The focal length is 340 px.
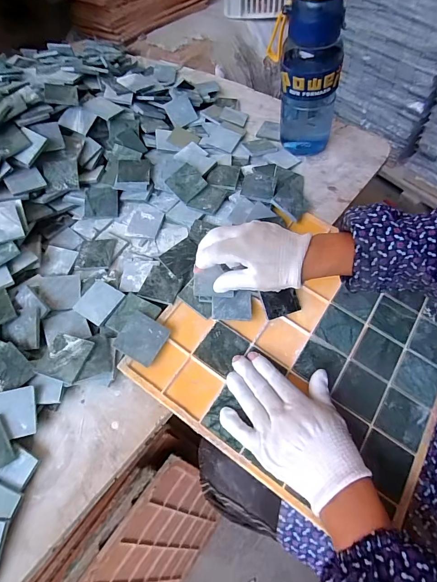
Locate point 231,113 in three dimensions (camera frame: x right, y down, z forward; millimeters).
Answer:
(26, -349, 625)

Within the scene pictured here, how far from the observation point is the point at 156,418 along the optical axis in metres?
0.389

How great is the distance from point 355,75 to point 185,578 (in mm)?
1379

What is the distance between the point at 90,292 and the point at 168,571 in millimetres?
548

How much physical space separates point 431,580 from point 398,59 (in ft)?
3.626

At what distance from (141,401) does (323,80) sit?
487mm

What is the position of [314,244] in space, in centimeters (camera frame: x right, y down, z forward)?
(10.0, -5.0, 33.7)

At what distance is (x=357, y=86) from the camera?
101.9 cm

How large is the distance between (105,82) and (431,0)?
30.72 inches

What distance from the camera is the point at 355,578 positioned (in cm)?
26.4

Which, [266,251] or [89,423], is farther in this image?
[89,423]

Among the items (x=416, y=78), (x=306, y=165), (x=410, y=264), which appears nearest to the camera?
(x=410, y=264)

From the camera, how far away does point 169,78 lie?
745mm

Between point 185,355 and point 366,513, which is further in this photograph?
point 185,355

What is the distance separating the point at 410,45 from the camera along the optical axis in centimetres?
80.6

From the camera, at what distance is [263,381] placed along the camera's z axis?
377mm

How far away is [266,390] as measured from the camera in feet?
1.216

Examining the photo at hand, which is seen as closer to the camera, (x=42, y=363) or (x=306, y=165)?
(x=42, y=363)

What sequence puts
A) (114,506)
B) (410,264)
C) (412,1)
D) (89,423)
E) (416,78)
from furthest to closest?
(416,78) → (412,1) → (114,506) → (89,423) → (410,264)

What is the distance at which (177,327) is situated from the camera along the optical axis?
42.5 centimetres

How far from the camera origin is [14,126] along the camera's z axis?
49.3cm

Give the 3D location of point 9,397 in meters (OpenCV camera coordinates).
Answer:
(-0.218, 0.108, 0.382)

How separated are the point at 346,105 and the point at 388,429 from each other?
112.4cm
